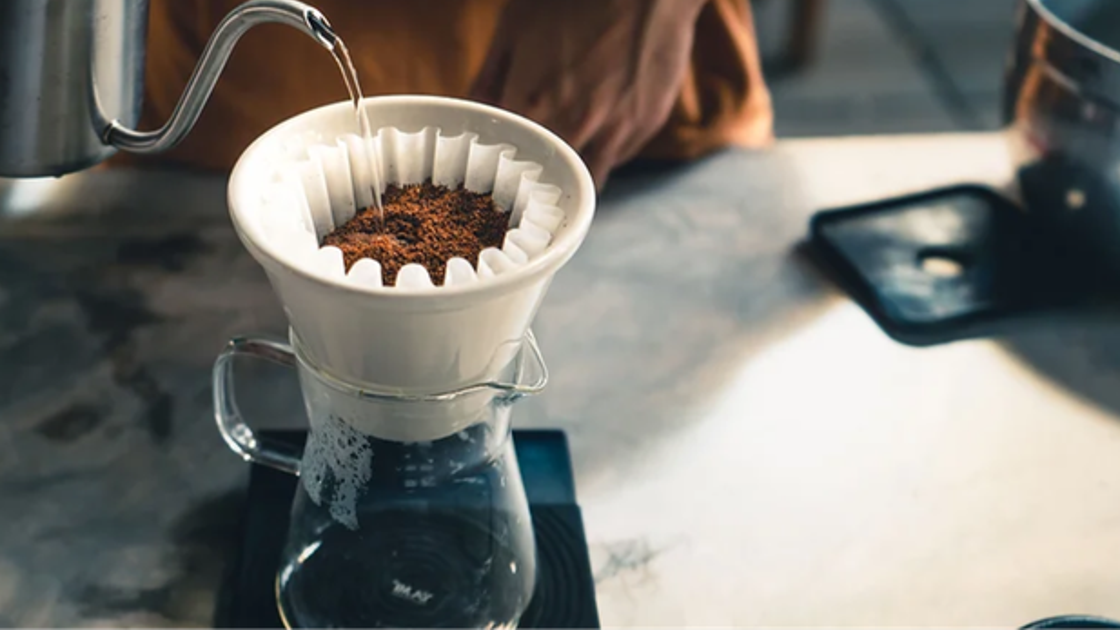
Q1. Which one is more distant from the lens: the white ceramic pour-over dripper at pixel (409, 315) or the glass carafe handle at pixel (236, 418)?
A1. The glass carafe handle is the farther one.

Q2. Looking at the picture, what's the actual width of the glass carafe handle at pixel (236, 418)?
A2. Somewhere near 3.0 centimetres.

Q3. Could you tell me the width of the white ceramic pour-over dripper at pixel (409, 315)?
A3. Best guess: 10.3 centimetres.

